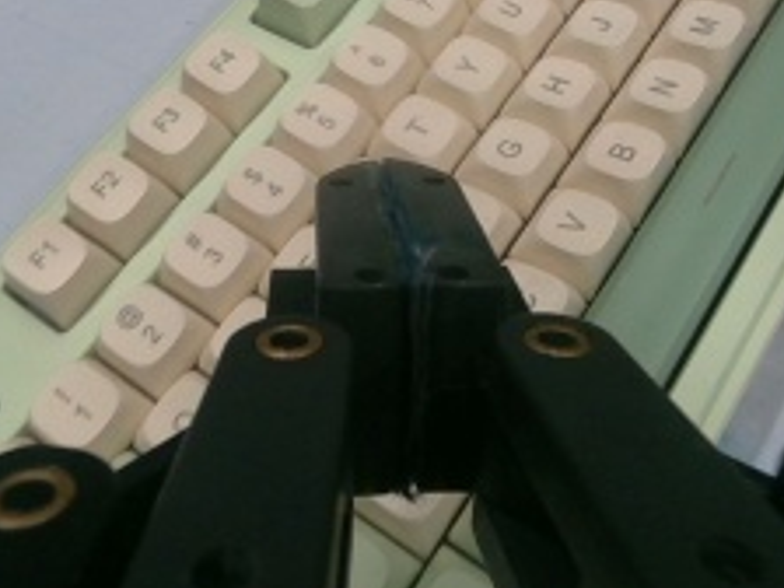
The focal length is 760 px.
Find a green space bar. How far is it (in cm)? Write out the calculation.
Pixel: (652, 306)
Edges: (694, 148), (772, 195)
Span in pixels = sqrt((772 - 694)**2 + (195 - 148)**2) = 91 px
Actual span ~ 1.6 cm
Distance from the camera = focal length * actual span / span in pixels = 760 * 1.6 / 91 = 13.4 cm
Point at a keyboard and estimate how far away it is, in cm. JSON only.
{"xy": [614, 33], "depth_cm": 16.2}
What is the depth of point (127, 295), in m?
0.146
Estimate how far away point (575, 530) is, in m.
0.062
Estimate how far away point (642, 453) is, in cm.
6.3
